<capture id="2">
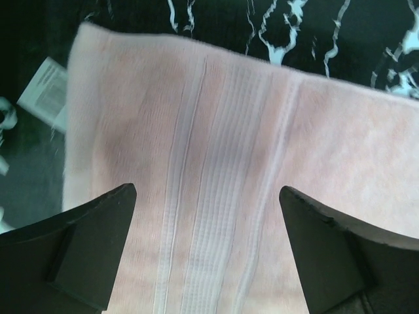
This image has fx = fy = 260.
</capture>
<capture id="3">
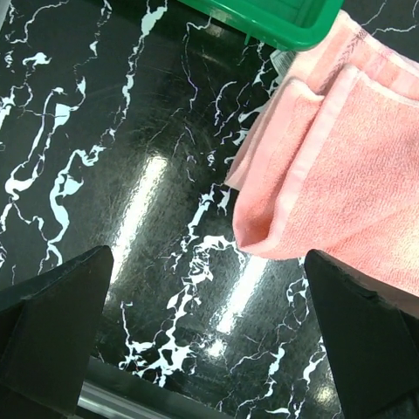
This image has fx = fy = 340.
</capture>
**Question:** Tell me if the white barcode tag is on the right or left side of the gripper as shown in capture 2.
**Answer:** left

